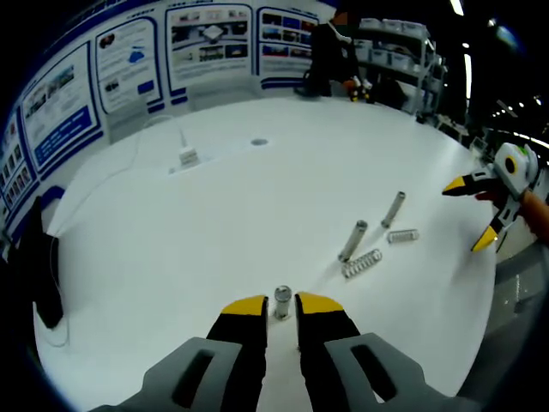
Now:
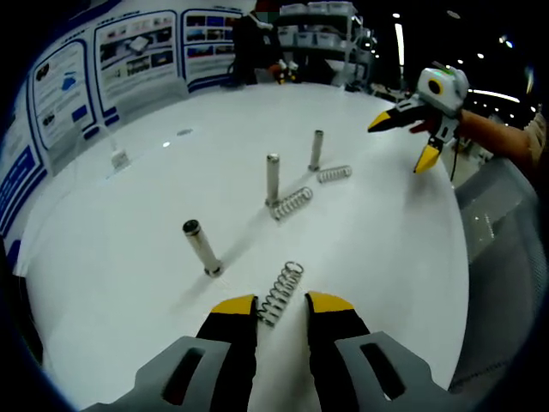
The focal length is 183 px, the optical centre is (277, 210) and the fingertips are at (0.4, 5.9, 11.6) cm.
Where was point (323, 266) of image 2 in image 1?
[375, 324]
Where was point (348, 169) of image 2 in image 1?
[415, 233]
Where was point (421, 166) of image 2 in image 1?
[478, 246]
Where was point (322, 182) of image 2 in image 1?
[391, 242]
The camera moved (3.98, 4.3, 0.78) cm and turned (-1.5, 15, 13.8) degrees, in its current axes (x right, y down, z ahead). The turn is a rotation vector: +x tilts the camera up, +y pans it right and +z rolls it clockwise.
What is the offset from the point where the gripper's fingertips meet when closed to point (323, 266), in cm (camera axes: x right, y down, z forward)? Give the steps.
In image 1: (375, 324)
Lens distortion: too large to triangulate
Depth ≈ 14.8 cm
Right of the camera ≈ 4.0 cm
Down from the camera ≈ 4.8 cm
From the fingertips = (right, down, depth) - fingertips = (4.0, 4.8, 14.8) - (0.4, 5.9, 11.6) = (3.6, -1.1, 3.2) cm
Is that point where the fingertips would close? no
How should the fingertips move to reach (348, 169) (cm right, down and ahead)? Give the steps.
In image 1: (415, 233)
Lens distortion: large, but it mostly cancels out here
With the camera's turn undone = (415, 233) rotated by (1.5, -15, -13.8) degrees = (352, 202)
Disparity in y = 202 - 169 = 33 px
Pixels from centre = 202 - 210 = -8 px
Depth = (focal length * move down - pixels from centre * move ahead) / disparity = (183 * 4.3 - (-8) * 0.78) / 33 = (786.9 - (-6.24)) / 33 = 793.14 / 33 = 24.0 cm
Right of the camera ≈ 10.1 cm
Down from the camera ≈ -5.8 cm
From the fingertips = (right, down, depth) - fingertips = (10.1, -5.8, 24.0) - (0.4, 5.9, 11.6) = (9.7, -11.7, 12.4) cm
Is that point where the fingertips would close? no
